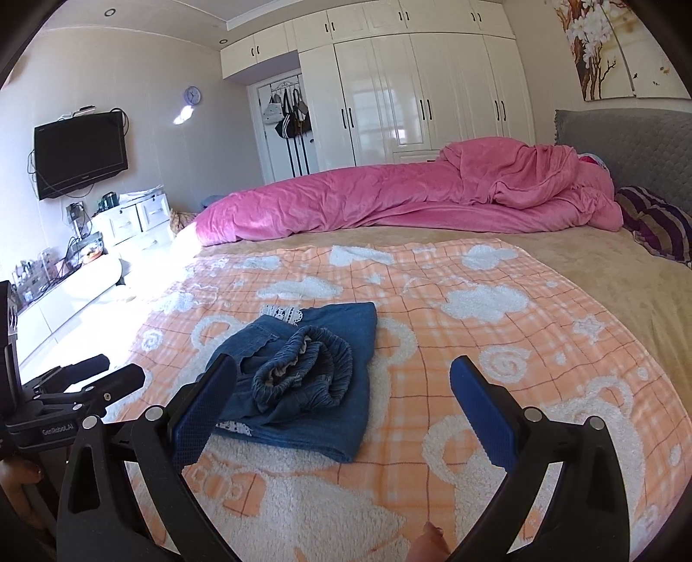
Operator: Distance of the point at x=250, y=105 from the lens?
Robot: about 2.84 m
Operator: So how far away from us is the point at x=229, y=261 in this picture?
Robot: about 0.72 m
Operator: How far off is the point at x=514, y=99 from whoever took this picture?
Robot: about 1.76 m
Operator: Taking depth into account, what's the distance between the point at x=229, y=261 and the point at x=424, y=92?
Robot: about 2.48 m
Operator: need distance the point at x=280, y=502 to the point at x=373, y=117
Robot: about 2.81 m
